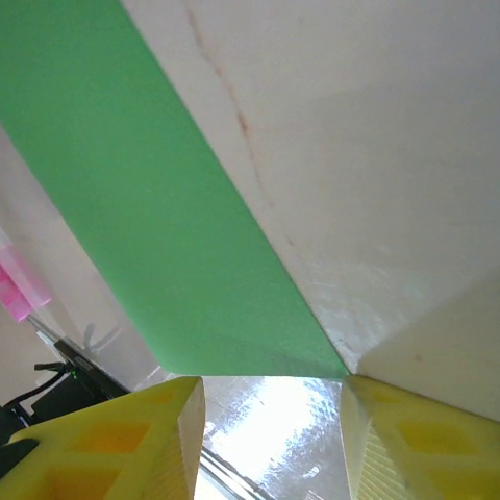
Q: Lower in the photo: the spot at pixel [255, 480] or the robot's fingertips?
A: The spot at pixel [255, 480].
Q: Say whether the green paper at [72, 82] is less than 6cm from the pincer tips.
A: No.
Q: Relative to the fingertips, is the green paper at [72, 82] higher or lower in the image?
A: Higher.
